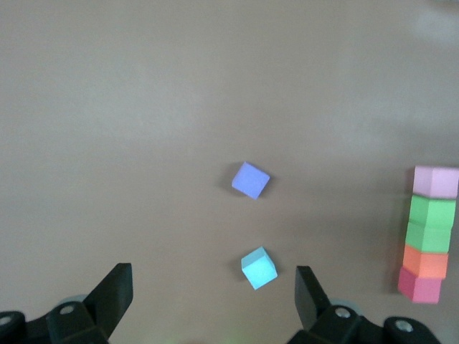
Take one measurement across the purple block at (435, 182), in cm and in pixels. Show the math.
Physical size ≈ 7.0 cm
Endpoints: (435, 198), (436, 166)
Size in pixels = √((436 - 435)² + (198 - 166)²) = 32 px
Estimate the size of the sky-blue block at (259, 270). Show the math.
Physical size ≈ 7.9 cm
Endpoints: (249, 253), (267, 282)
Size in pixels = √((267 - 249)² + (282 - 253)²) = 34 px
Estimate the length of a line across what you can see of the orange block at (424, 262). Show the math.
Physical size ≈ 5.5 cm
Endpoints: (421, 276), (427, 253)
Size in pixels = √((427 - 421)² + (276 - 253)²) = 24 px
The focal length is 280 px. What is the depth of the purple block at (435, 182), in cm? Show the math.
Distance from the camera = focal length · physical size / size in pixels = 280 · 7.0 / 32 = 61.2 cm
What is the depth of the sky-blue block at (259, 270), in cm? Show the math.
Distance from the camera = focal length · physical size / size in pixels = 280 · 7.9 / 34 = 65.1 cm
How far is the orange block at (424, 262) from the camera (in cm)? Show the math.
Distance from the camera = focal length · physical size / size in pixels = 280 · 5.5 / 24 = 64.2 cm
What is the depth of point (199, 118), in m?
0.65
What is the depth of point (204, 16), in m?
0.62
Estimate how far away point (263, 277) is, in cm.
63.6
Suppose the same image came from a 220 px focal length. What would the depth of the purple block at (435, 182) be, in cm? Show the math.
Distance from the camera = focal length · physical size / size in pixels = 220 · 7.0 / 32 = 48.1 cm
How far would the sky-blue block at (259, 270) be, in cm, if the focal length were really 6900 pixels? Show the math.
Distance from the camera = focal length · physical size / size in pixels = 6900 · 7.9 / 34 = 1603.2 cm
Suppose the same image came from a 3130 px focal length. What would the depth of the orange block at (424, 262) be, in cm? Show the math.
Distance from the camera = focal length · physical size / size in pixels = 3130 · 5.5 / 24 = 717.3 cm
